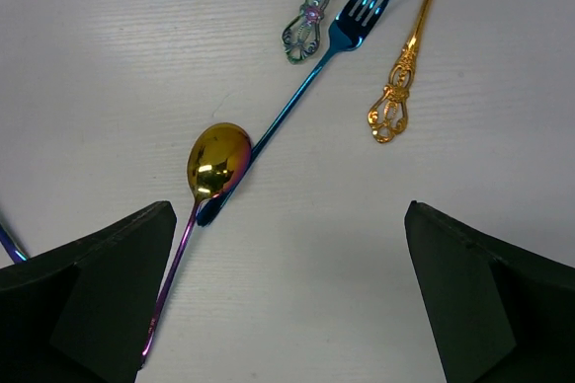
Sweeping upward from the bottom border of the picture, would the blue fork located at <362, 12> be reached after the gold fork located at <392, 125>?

yes

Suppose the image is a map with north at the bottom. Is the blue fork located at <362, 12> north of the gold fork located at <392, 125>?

no

